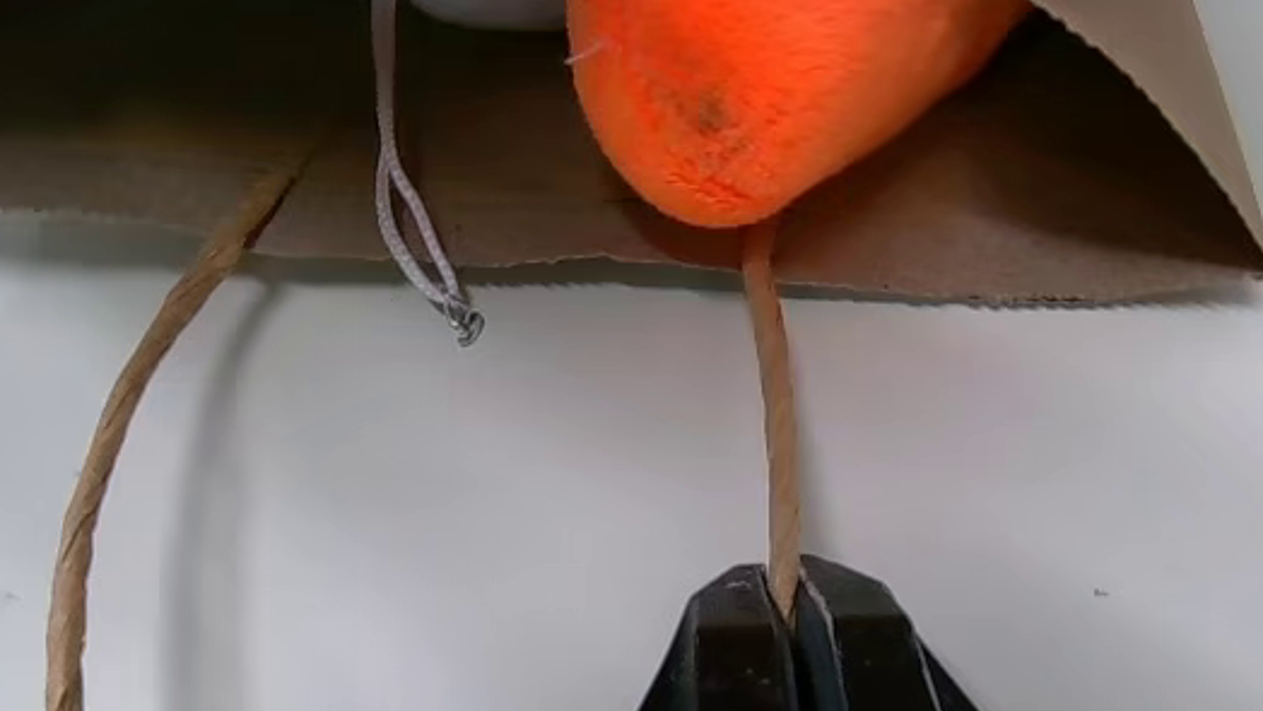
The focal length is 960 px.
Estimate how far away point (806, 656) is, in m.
0.080
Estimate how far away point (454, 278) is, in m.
0.127
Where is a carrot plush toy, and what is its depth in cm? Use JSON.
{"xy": [750, 49], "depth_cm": 9.5}
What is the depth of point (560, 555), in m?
0.111
